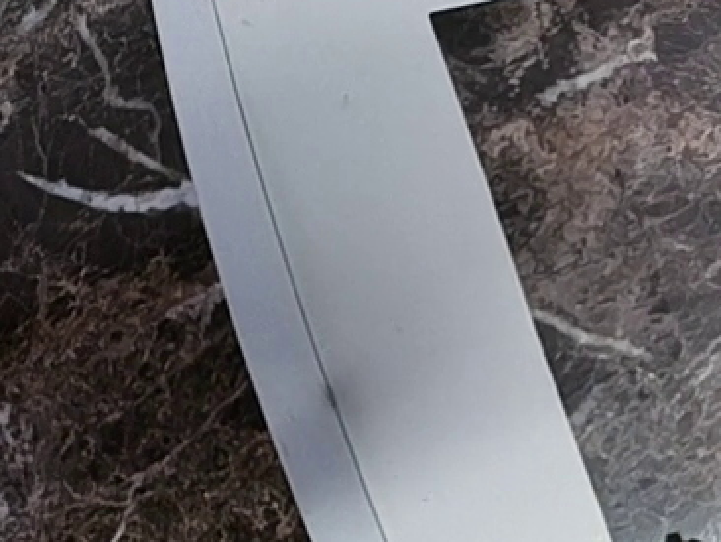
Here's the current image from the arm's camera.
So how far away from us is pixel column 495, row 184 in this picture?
Roughly 16.9 cm from the viewpoint.

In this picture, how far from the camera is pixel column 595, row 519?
Roughly 15.9 cm.

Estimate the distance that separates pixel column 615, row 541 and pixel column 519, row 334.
The distance is about 6.2 cm.

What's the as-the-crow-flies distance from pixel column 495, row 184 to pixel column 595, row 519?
Approximately 9.1 cm.

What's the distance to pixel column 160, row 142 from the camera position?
16.5 cm from the camera.

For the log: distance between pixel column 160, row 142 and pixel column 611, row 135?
Around 12.0 cm.

